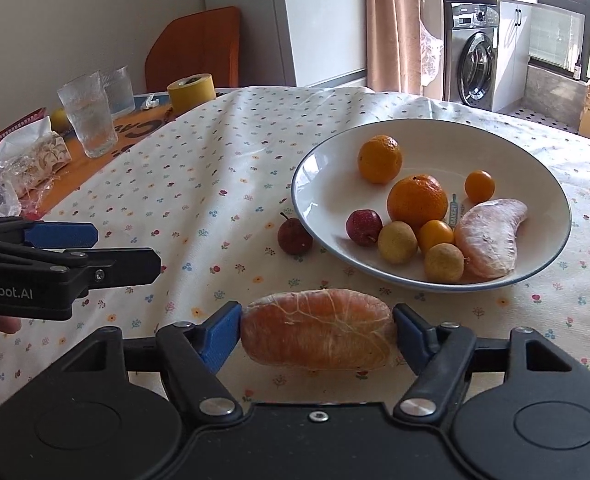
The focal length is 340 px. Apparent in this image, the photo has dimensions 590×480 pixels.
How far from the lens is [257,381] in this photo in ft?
0.578

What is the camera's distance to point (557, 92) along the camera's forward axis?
1.840 meters

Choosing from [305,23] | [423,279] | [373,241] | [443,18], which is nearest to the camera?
[423,279]

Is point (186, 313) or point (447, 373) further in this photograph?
point (186, 313)

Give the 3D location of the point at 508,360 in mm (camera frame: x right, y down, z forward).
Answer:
(51, 30, 67)

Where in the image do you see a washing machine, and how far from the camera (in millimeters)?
[475,60], 1452 millimeters

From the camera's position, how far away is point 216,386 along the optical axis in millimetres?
65

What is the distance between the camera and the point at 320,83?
1032 mm

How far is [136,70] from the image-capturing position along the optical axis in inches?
44.09

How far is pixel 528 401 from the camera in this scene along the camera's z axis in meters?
0.050

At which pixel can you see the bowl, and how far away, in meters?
(308, 180), 0.258 meters

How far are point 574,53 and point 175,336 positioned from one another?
2.931 m

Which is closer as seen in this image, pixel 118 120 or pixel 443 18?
pixel 118 120

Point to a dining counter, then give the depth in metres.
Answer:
(198, 180), 0.342 metres

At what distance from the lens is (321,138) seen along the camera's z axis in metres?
0.374

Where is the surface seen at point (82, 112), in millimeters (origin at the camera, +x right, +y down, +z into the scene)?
(-323, -185, 417)

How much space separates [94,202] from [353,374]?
0.335 m

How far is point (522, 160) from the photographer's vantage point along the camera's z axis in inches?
9.40

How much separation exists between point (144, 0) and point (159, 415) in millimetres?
1429

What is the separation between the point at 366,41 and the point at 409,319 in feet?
3.956
